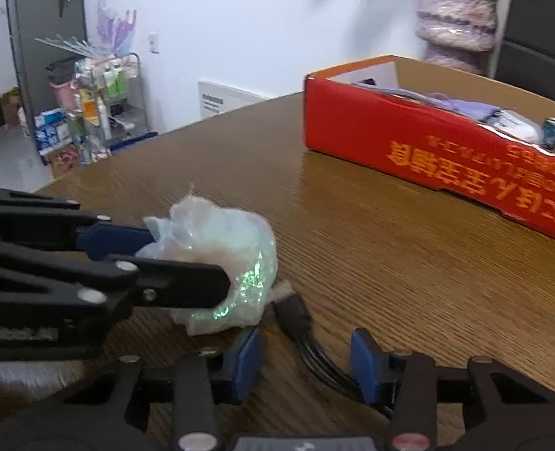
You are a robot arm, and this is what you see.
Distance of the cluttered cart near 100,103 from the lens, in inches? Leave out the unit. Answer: 58.6
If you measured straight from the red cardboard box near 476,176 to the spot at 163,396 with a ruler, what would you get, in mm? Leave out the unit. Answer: 267
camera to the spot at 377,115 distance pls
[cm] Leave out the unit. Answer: 28.3
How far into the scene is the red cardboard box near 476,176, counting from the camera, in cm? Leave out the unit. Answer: 25.5
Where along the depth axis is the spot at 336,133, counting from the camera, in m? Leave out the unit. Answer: 0.319
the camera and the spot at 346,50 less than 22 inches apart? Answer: Nope.
